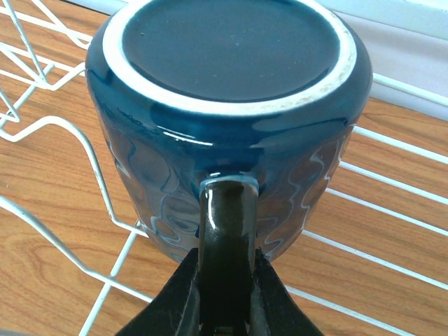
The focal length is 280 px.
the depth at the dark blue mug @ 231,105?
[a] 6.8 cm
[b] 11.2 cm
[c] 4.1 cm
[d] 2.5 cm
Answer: a
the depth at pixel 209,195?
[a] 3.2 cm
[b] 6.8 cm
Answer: b
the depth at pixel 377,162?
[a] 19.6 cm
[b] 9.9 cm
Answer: a
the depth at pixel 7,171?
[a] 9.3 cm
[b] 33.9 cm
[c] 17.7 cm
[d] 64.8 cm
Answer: c
